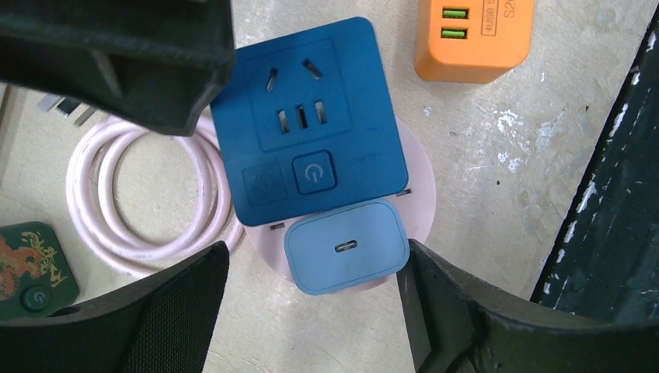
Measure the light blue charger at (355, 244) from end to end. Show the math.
Physical size: about 4.1 cm
Edge pixels: (289, 263), (404, 230)
Apparent size = sqrt((404 - 289)^2 + (263 - 230)^2) = 120 px
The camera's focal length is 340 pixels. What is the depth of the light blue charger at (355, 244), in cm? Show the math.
Distance = focal length * physical size / apparent size = 340 * 4.1 / 120 = 11.6 cm
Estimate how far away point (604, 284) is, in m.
0.190
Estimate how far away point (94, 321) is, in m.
0.063
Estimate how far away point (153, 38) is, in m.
0.057
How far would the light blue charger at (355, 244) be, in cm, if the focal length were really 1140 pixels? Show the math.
Distance = focal length * physical size / apparent size = 1140 * 4.1 / 120 = 39.0 cm
